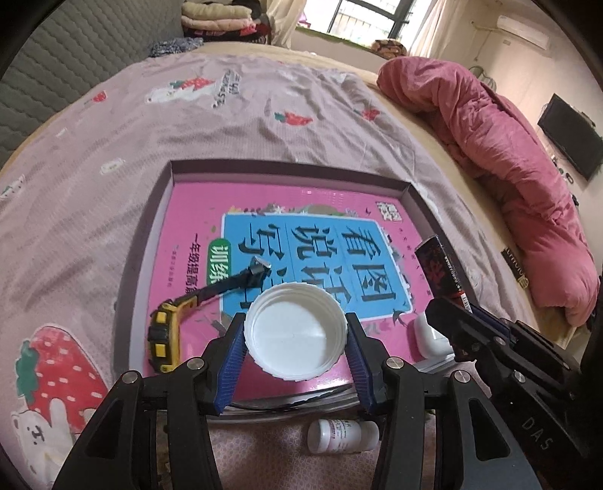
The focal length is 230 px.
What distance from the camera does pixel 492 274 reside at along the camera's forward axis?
0.276 m

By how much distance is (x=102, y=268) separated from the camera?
0.146m

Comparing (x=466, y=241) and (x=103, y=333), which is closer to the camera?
(x=103, y=333)

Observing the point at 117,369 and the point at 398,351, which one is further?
the point at 398,351

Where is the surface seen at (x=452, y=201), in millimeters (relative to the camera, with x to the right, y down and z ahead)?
(273, -101, 335)

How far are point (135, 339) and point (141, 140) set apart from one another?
0.278 meters

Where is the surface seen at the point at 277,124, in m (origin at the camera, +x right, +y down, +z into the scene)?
(-0.033, -0.219, 0.335)

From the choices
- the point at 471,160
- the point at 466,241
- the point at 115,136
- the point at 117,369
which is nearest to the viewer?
the point at 117,369

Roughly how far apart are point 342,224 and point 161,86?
0.515m

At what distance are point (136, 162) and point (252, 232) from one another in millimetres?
187

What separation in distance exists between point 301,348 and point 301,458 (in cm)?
9.7

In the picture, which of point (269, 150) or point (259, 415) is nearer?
point (259, 415)

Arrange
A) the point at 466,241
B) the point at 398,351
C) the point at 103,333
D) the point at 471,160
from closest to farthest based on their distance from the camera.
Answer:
1. the point at 103,333
2. the point at 398,351
3. the point at 466,241
4. the point at 471,160

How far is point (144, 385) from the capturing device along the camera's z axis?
0.062 m

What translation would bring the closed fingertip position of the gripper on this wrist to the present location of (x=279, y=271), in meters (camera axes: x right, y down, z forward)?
(-0.014, -0.024, 0.057)

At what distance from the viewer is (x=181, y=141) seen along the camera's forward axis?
0.263 meters

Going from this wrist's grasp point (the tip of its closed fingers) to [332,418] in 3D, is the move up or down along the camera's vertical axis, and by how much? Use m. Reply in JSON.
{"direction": "down", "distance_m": 0.081}

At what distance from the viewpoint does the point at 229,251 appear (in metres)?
0.189

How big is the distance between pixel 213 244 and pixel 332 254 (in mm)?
106

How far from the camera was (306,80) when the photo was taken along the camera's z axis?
0.495 meters

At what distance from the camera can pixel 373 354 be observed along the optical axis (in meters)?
0.084

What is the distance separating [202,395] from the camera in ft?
0.209

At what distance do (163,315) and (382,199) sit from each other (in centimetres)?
27.6

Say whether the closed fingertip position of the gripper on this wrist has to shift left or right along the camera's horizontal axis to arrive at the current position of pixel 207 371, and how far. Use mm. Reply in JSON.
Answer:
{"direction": "left", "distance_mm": 33}

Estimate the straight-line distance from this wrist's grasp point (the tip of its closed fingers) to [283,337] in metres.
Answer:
0.021

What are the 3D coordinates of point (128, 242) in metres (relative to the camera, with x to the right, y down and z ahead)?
(-0.151, -0.014, 0.168)

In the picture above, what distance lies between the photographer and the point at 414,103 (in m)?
0.661
